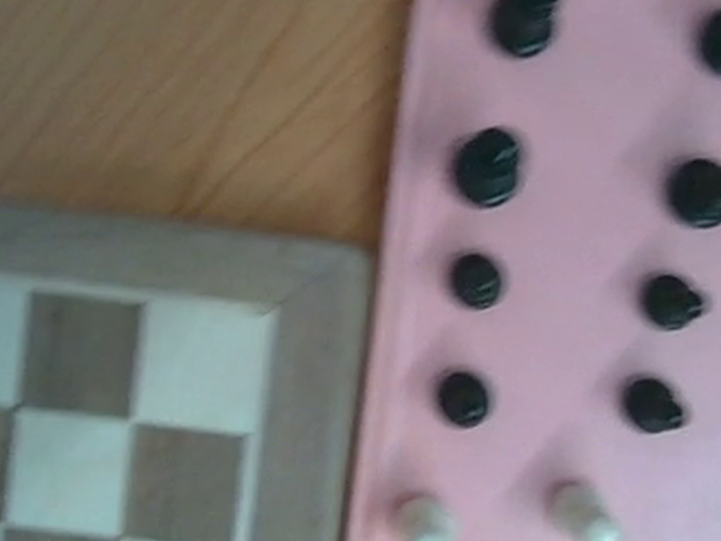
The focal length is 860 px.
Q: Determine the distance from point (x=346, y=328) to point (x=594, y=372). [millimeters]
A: 74
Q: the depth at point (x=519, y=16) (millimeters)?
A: 229
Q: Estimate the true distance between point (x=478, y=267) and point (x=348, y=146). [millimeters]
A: 50
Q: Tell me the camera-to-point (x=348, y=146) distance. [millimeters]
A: 246
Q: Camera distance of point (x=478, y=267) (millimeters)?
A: 237
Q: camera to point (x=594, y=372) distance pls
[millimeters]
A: 240
